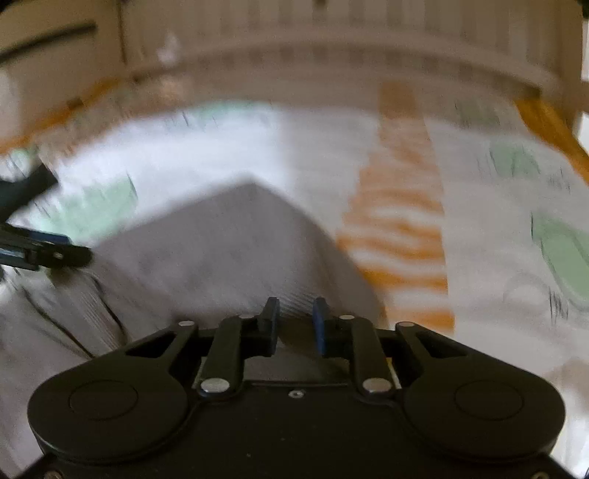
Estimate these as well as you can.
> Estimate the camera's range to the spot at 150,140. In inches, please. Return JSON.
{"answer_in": 19.5}
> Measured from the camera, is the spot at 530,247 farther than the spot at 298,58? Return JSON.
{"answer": false}
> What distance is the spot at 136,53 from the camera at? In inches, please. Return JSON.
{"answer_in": 35.8}
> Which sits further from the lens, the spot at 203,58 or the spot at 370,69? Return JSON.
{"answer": "spot at 203,58"}
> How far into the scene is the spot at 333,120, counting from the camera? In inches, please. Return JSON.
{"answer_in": 18.3}
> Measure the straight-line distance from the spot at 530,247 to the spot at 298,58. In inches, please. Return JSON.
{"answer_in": 35.5}
